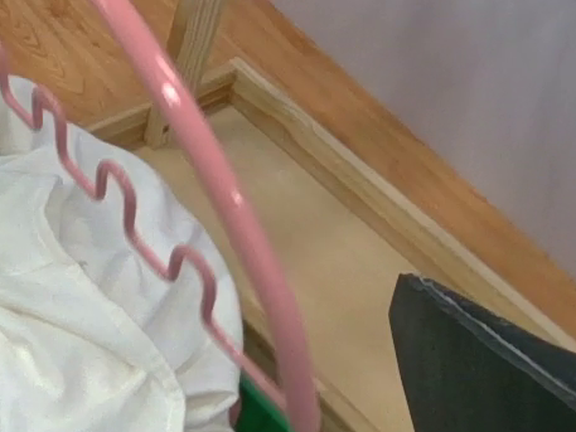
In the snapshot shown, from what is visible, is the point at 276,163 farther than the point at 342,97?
No

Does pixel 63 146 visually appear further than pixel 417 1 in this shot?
No

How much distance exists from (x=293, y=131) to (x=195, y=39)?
0.560ft

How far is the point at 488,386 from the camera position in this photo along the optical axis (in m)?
0.112

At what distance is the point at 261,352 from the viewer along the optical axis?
662 millimetres

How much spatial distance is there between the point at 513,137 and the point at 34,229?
58.1cm

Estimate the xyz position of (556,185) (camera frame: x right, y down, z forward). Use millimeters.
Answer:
(266, -31, 868)

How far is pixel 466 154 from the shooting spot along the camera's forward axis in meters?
0.932

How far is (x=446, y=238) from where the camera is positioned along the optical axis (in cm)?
80.0

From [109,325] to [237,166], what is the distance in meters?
0.426

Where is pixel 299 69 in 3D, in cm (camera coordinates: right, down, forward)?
(1.0, -17.6, 98.7)

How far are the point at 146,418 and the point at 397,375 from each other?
35.4cm

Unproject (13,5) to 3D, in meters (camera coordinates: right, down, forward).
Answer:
(-0.319, -0.245, 0.902)

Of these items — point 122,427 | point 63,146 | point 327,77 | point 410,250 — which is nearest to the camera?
point 122,427

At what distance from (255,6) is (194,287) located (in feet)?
2.018

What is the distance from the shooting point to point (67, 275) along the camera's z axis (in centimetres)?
43.7

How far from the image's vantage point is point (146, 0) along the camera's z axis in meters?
0.988

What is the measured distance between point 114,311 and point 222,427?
0.324ft

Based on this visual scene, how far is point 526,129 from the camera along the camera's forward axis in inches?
34.30

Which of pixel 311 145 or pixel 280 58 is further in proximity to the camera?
pixel 280 58

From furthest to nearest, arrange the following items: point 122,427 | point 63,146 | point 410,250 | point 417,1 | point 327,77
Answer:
point 327,77 → point 417,1 → point 410,250 → point 63,146 → point 122,427

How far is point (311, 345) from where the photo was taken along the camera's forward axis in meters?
0.722

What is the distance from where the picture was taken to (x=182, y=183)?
2.624 ft
